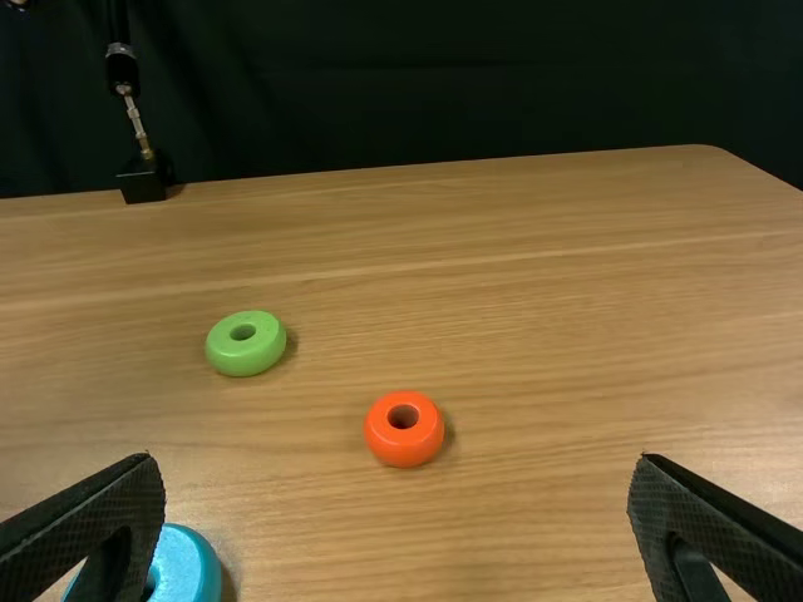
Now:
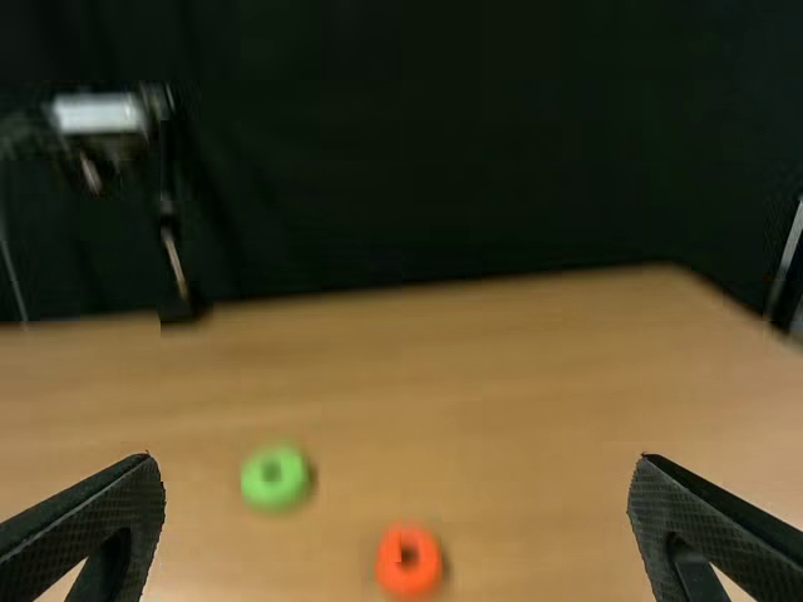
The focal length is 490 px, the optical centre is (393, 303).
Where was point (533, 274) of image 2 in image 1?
[545, 152]
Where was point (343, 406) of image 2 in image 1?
[328, 273]
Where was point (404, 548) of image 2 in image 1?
[400, 413]
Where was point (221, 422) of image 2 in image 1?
[187, 288]
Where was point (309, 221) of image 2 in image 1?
[291, 84]
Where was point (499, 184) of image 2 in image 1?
[512, 40]
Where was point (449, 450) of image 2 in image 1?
[452, 315]
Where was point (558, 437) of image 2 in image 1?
[578, 302]
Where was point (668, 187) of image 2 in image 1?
[707, 47]
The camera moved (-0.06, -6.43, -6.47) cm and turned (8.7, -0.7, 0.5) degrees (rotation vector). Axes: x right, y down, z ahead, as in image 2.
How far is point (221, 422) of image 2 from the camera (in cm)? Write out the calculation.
Match in image 1: (187, 288)
Lens distortion: small
Without the rotation = (187, 288) rotated by (-8.7, 0.7, -0.5) degrees = (193, 364)
Shift in y = 364 - 422 = -58 px
Pixels from centre = 364 - 303 = 61 px
Depth = (focal length * move down - pixels from centre * move ahead) / shift = (490 * (-6.43) - 61 * (-6.47)) / (-58) = (-3150.7 - (-394.67)) / (-58) = -2756.03 / (-58) = 47.5 cm
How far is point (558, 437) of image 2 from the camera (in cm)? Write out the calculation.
Match in image 1: (578, 302)
Lens distortion: small
Without the rotation = (578, 302) rotated by (-8.7, 0.7, -0.5) degrees = (587, 375)
Shift in y = 375 - 437 = -62 px
Pixels from centre = 375 - 303 = 72 px
Depth = (focal length * move down - pixels from centre * move ahead) / shift = (490 * (-6.43) - 72 * (-6.47)) / (-62) = (-3150.7 - (-465.84)) / (-62) = -2684.86 / (-62) = 43.3 cm
